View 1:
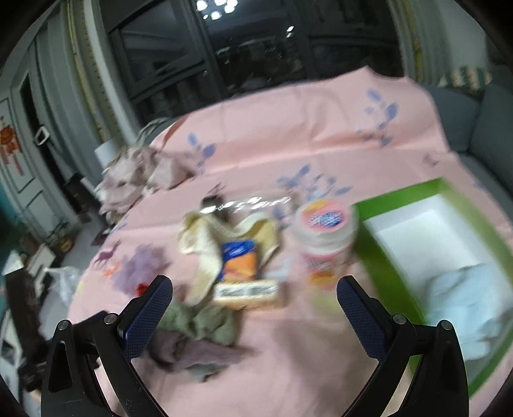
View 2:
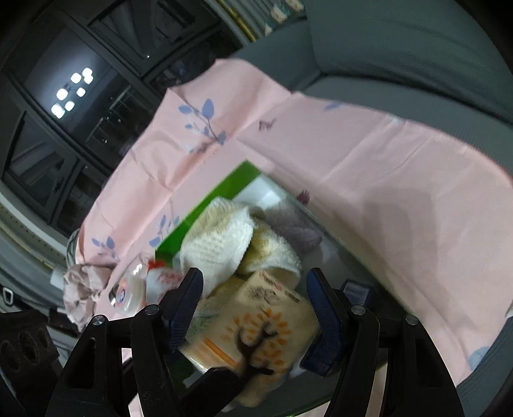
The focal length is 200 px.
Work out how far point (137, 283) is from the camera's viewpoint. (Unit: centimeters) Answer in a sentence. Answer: Point (137, 283) appears at a camera distance of 22.6 centimetres.
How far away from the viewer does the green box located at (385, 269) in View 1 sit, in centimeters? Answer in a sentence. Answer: The green box located at (385, 269) in View 1 appears at a camera distance of 16.6 centimetres.
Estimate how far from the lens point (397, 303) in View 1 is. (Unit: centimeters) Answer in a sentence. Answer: Point (397, 303) in View 1 sits 14.5 centimetres from the camera.
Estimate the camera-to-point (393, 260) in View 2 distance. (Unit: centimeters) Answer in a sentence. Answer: The camera is separated from point (393, 260) in View 2 by 15.8 centimetres.
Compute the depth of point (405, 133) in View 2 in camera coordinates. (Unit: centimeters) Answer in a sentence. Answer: The camera is separated from point (405, 133) in View 2 by 22.1 centimetres.
